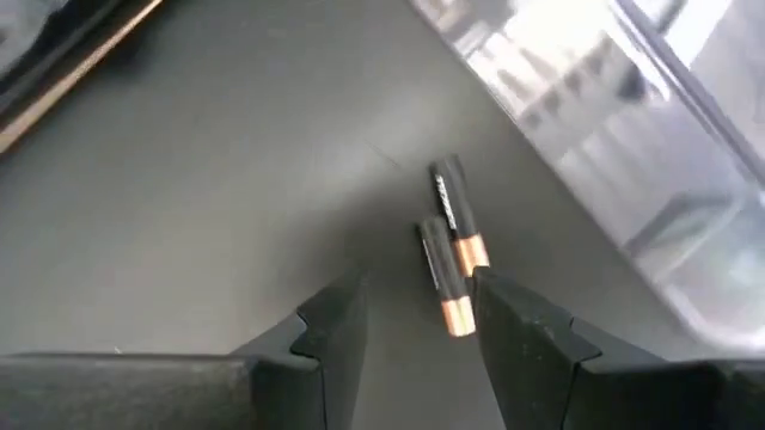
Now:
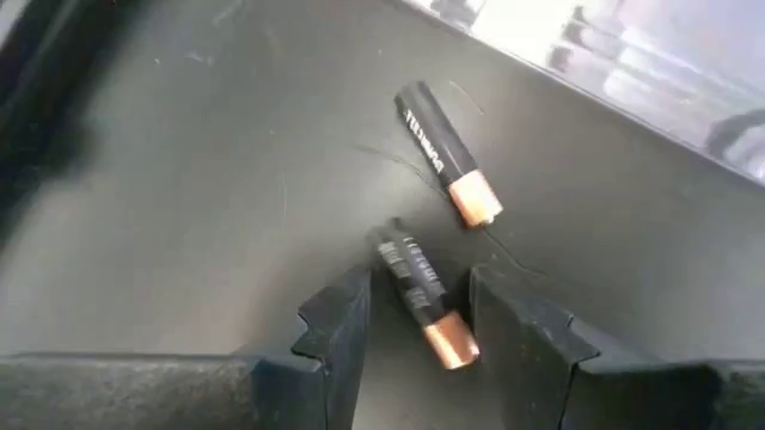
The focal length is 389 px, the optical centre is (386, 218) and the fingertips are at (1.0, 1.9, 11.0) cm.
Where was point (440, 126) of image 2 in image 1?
[465, 199]
